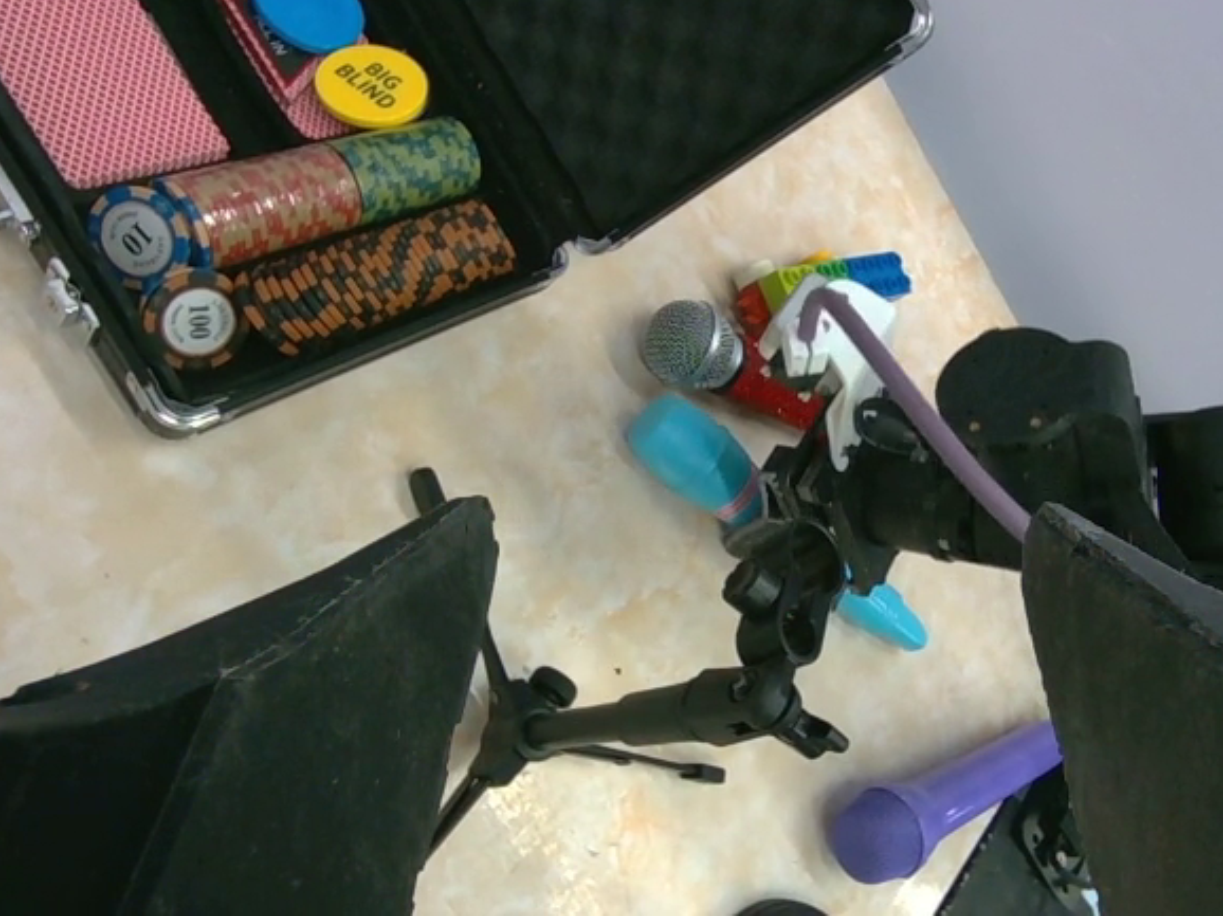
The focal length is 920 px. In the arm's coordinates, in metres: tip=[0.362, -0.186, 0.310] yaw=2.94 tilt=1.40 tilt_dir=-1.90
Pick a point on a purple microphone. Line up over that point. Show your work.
Purple microphone: at (887, 832)
Spot straight below the gripper: (295, 731)
Gap right in the picture: about 0.294 m
Gap up in the picture: about -0.027 m
Picture right, in the arm's axes = (cos(yaw), sin(yaw)) = (cos(2.94), sin(2.94)) = (-0.980, 0.200)
Picture up, in the arm's axes = (-sin(yaw), cos(yaw)) = (-0.200, -0.980)
Move = gap right * picture right + gap up * picture up = 0.294 * (-0.980, 0.200) + (-0.027) * (-0.200, -0.980) = (-0.283, 0.085) m
Goal = tip + move = (0.362, -0.186) + (-0.283, 0.085) = (0.079, -0.101) m
Distance to move = sqrt((-0.283)^2 + 0.085^2) = 0.295 m
Already lined up (within 0.02 m)? 0.295 >= 0.02, so no
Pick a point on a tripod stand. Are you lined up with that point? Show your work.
Tripod stand: at (737, 705)
Spot straight below the gripper: (295, 731)
Gap right in the picture: about 0.082 m
Gap up in the picture: about -0.005 m (as if seen from straight overhead; perspective puts the point's pixel above the landing spot)
Picture right, in the arm's axes = (cos(yaw), sin(yaw)) = (cos(2.94), sin(2.94)) = (-0.980, 0.200)
Picture up, in the arm's axes = (-sin(yaw), cos(yaw)) = (-0.200, -0.980)
Move = gap right * picture right + gap up * picture up = 0.082 * (-0.980, 0.200) + (-0.005) * (-0.200, -0.980) = (-0.079, 0.021) m
Goal = tip + move = (0.362, -0.186) + (-0.079, 0.021) = (0.283, -0.165) m
Distance to move = sqrt((-0.079)^2 + 0.021^2) = 0.082 m
Lined up (within 0.02 m)? 0.082 >= 0.02, so no
